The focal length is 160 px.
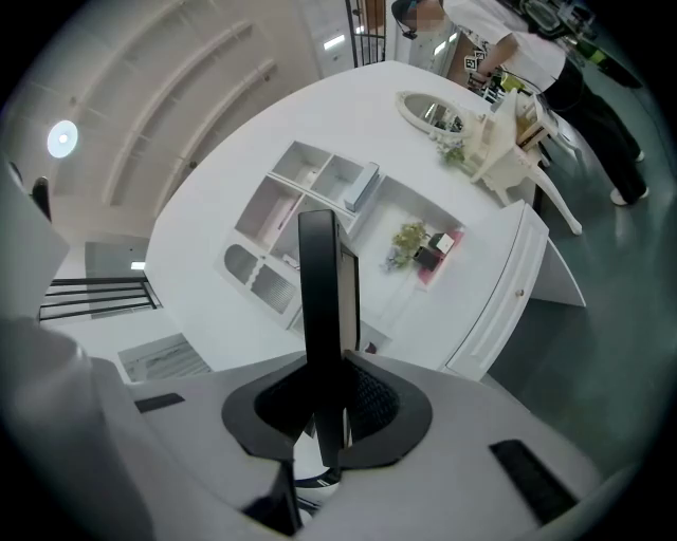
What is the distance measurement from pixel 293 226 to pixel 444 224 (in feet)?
2.931

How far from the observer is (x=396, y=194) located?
87.0 cm

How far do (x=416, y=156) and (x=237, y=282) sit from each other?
1.484 metres

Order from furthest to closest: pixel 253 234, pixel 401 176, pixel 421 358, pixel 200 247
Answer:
1. pixel 200 247
2. pixel 253 234
3. pixel 401 176
4. pixel 421 358

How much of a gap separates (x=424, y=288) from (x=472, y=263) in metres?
0.306

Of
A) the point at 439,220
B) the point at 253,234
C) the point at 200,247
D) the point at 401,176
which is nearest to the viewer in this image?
the point at 439,220

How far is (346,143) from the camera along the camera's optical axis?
1023mm

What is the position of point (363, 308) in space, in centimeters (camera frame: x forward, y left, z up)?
(101.2, -16.4, -24.2)

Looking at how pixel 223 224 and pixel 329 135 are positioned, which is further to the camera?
pixel 223 224

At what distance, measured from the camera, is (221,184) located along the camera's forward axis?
1.210 m

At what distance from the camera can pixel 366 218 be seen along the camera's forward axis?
1011 millimetres

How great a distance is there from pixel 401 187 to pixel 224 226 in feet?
4.572

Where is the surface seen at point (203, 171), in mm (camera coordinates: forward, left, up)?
(1272, 1480, 1095)

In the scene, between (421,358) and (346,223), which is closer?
(421,358)

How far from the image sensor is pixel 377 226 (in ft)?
3.284

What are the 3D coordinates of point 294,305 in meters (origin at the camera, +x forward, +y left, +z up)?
(0.815, 0.230, -0.185)

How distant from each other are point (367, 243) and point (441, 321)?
647 millimetres

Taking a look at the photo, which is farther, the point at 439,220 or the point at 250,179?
the point at 250,179

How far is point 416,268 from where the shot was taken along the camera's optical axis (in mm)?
946

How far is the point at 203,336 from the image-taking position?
1.254 m

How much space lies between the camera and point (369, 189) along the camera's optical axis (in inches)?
29.69

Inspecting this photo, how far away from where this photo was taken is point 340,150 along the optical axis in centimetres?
103.0

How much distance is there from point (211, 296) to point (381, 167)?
176.7 centimetres
